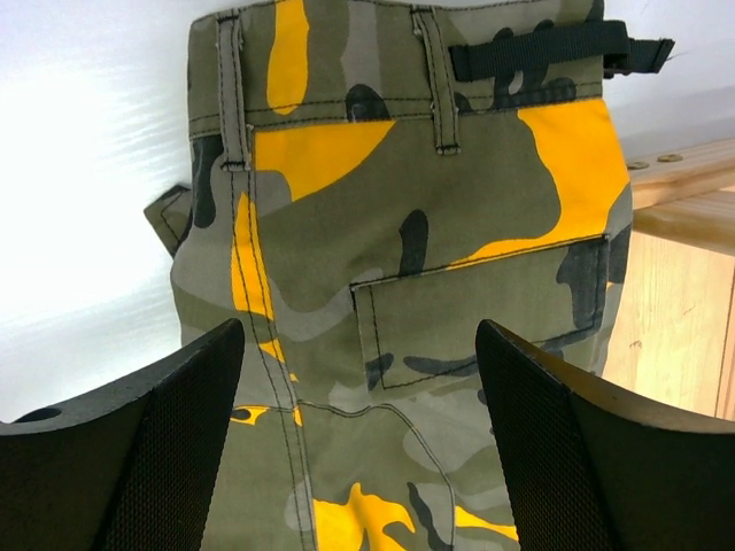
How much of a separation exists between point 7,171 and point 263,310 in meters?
0.14

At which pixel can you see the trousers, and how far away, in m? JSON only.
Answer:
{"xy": [436, 230], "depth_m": 0.191}

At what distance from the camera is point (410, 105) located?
7.10 inches

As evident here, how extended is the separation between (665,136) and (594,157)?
120mm

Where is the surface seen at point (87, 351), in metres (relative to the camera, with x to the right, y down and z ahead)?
(-0.148, 0.039, 0.235)

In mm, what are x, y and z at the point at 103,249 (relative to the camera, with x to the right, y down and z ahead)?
(-132, -14, 222)

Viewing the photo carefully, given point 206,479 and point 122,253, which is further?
point 122,253

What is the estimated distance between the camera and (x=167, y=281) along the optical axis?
0.770ft

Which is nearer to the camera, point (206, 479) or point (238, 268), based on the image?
point (206, 479)

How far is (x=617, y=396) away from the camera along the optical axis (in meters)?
0.09

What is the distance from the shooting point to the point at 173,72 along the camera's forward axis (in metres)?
0.21

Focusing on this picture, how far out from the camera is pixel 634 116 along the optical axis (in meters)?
0.27

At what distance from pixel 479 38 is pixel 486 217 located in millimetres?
78

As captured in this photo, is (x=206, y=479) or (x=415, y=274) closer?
(x=206, y=479)

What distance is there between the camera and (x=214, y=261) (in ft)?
0.59

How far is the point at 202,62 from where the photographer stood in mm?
172

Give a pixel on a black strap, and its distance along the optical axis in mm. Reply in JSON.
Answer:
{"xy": [551, 51], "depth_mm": 191}

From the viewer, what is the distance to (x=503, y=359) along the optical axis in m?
0.13

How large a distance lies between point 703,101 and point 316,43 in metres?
0.26
